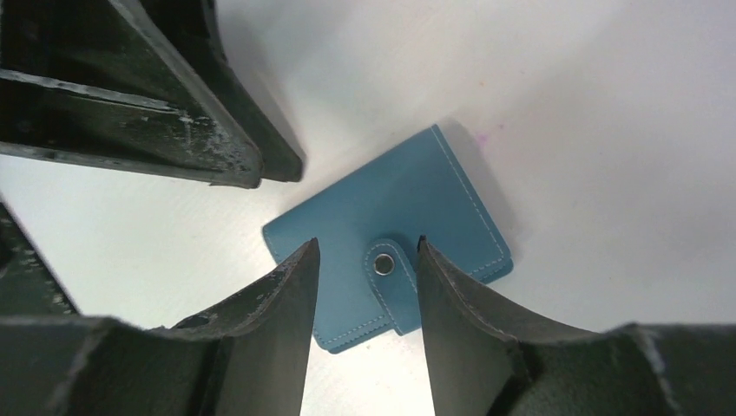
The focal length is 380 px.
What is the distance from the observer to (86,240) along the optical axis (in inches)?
9.99

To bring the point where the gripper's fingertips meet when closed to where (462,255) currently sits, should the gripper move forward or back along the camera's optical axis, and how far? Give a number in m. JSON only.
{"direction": "forward", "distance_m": 0.020}

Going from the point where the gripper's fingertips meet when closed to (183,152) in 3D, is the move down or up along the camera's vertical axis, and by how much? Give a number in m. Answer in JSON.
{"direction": "up", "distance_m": 0.036}

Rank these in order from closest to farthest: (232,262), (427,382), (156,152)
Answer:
(156,152) → (427,382) → (232,262)

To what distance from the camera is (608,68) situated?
6.58 inches

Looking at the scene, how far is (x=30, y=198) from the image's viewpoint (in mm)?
270

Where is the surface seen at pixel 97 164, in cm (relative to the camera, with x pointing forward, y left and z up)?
(12.2, 9.0, 1.5)

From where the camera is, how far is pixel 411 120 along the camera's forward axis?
7.57 inches

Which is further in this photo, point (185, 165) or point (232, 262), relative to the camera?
point (232, 262)

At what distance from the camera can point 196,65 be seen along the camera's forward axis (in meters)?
0.197

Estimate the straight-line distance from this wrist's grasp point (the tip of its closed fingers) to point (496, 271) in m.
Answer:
0.061

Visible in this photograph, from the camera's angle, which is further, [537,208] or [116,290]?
[116,290]

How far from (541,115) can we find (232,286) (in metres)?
0.190

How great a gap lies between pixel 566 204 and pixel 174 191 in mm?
223

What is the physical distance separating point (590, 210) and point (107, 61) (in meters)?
0.198

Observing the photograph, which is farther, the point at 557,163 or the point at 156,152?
the point at 557,163

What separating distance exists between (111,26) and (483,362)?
0.146 m

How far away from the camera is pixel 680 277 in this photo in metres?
0.157

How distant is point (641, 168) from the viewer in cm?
16.2

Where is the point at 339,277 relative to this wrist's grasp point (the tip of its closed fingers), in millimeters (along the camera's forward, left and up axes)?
(34, 14, -17)

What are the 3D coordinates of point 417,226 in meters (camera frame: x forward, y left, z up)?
(0.174, -0.021, -0.009)

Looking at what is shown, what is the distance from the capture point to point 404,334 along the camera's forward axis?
17.7cm

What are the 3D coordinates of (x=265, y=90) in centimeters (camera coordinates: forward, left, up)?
(21.7, 6.2, 6.9)

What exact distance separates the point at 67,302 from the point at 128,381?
0.293 meters

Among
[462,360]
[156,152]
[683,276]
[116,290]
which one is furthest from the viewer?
[116,290]

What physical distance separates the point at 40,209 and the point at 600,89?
0.360m

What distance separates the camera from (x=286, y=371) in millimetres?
88
